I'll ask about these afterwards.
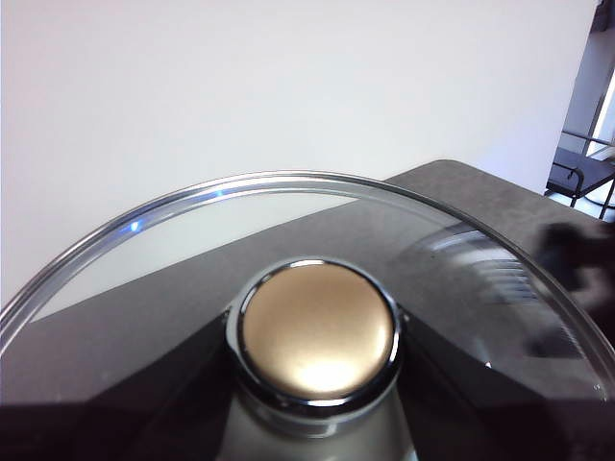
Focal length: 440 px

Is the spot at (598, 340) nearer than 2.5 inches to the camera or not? nope
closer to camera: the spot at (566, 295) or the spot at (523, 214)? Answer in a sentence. Of the spot at (523, 214) and the spot at (566, 295), the one nearer the lens is the spot at (566, 295).
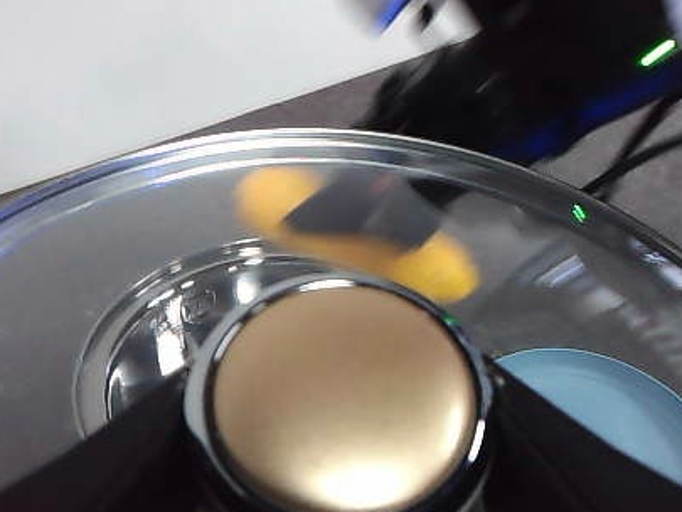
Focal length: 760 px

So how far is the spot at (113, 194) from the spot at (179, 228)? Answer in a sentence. The distance from the spot at (113, 194) to the spot at (179, 228) is 0.8 inches.
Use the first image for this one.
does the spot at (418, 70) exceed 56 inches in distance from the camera nope
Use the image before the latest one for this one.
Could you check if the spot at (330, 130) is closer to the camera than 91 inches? yep
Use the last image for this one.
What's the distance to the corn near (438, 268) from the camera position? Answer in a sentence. Along the camera's viewing axis, the corn near (438, 268) is 8.1 inches out.
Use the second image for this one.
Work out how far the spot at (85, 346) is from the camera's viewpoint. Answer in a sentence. The distance between the lens and the spot at (85, 346) is 7.1 inches.
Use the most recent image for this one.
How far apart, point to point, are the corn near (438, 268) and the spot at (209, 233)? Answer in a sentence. Between the corn near (438, 268) and the spot at (209, 233), the distance is 2.4 inches.
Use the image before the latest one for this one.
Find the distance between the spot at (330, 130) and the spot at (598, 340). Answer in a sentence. The Euclidean distance from the spot at (330, 130) to the spot at (598, 340) measures 33.4 inches.
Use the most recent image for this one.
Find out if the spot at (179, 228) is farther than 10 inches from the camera nope
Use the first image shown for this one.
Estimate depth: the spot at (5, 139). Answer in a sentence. The spot at (5, 139) is at a depth of 24.1 inches.
